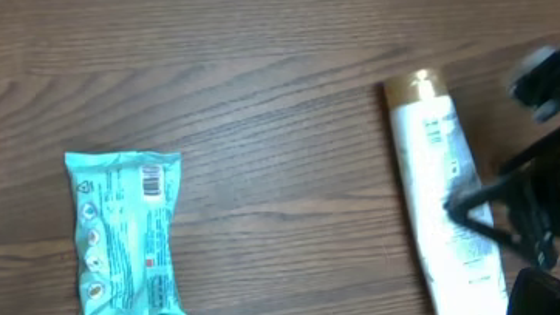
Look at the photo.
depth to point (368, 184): 0.430 m
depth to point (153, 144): 0.387 m
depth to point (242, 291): 0.393 m
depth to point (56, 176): 0.366 m
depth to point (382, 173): 0.435 m
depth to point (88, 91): 0.378 m
